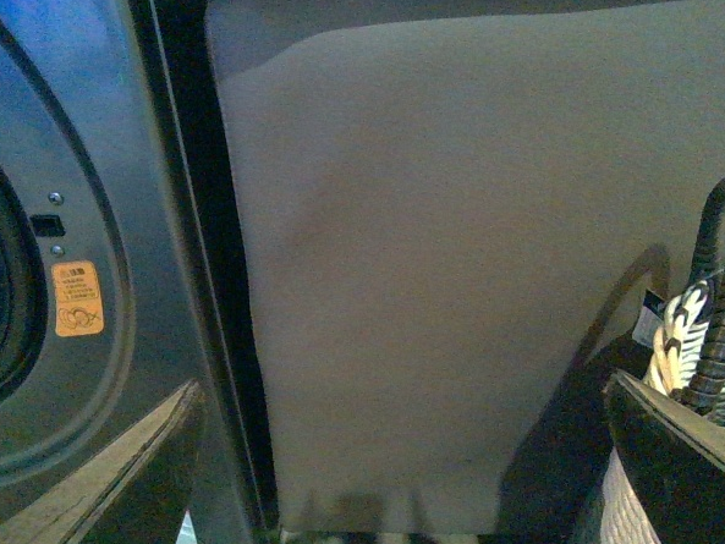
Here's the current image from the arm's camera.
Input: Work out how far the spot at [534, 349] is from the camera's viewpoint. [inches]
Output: around 15.0 in
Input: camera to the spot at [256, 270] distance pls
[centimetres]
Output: around 35.5 cm
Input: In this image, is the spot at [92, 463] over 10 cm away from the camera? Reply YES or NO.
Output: NO
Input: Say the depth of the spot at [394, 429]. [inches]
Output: around 17.1 in
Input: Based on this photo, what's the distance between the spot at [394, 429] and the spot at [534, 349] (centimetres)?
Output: around 14.4 cm
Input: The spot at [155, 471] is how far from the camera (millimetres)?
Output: around 86 mm
